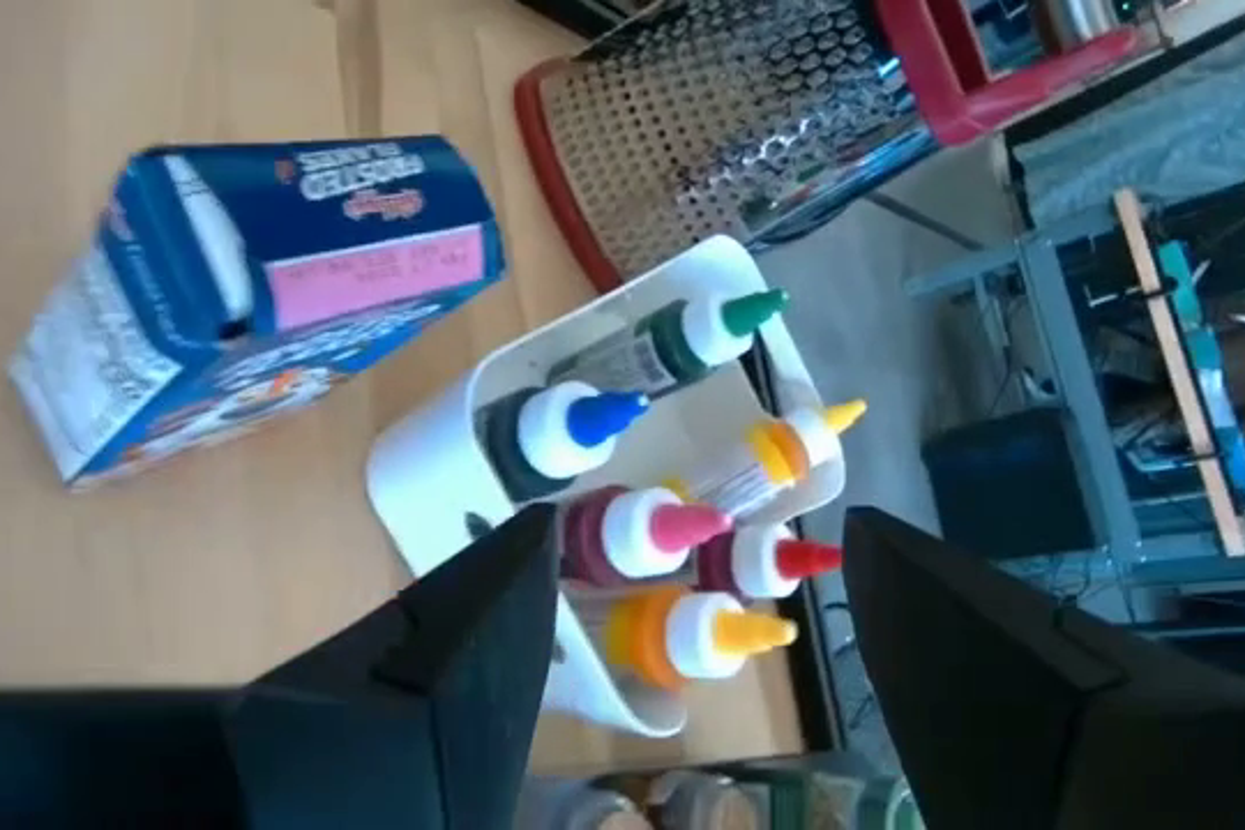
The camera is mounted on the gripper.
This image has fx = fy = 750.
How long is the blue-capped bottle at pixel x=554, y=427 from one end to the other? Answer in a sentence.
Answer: Based on the photo, the length of the blue-capped bottle at pixel x=554, y=427 is estimated at 5.0cm.
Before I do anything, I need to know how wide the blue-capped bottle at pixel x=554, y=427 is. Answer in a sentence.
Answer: The blue-capped bottle at pixel x=554, y=427 is approximately 2.8cm in width.
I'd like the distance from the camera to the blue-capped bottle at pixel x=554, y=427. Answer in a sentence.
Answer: The blue-capped bottle at pixel x=554, y=427 is at a depth of 21.8cm.
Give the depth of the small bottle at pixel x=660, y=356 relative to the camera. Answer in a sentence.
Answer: The camera depth at the small bottle at pixel x=660, y=356 is 30.2cm.
